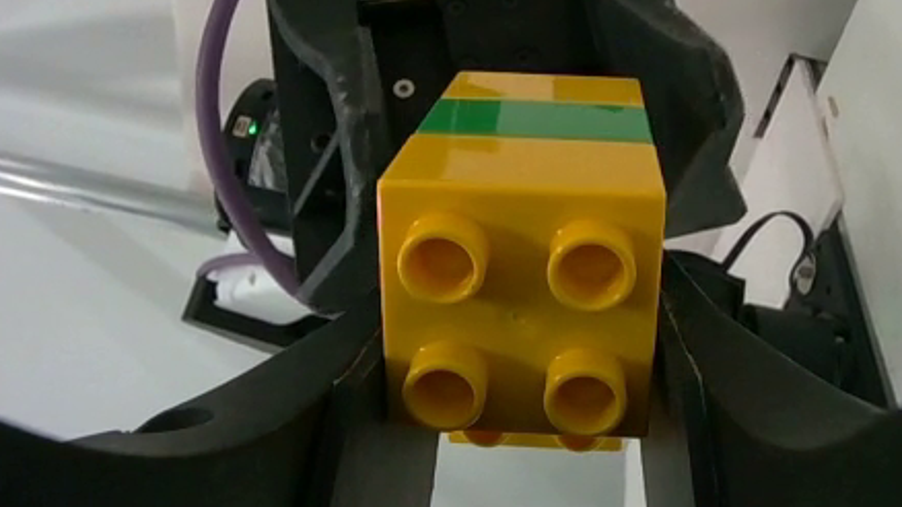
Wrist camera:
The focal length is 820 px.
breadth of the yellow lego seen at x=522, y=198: 3.2 centimetres.
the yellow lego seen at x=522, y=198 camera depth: 9.0 centimetres.
